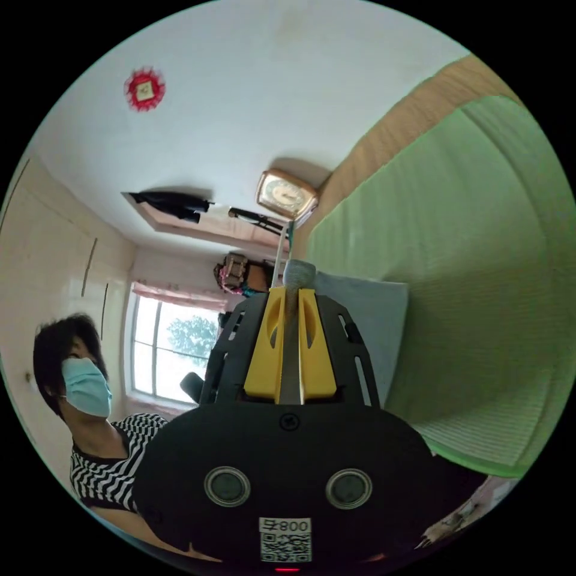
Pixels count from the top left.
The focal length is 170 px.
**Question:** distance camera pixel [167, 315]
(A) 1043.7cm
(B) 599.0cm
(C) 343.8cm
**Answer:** (C)

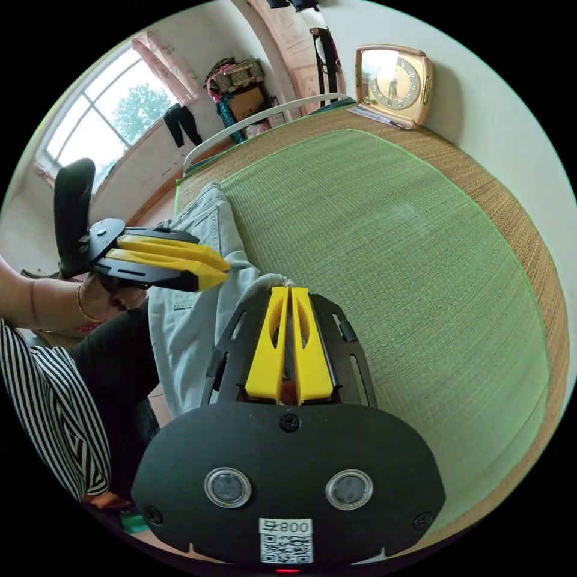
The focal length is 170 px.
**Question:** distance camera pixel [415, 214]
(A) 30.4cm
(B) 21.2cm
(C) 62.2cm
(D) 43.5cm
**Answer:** (A)

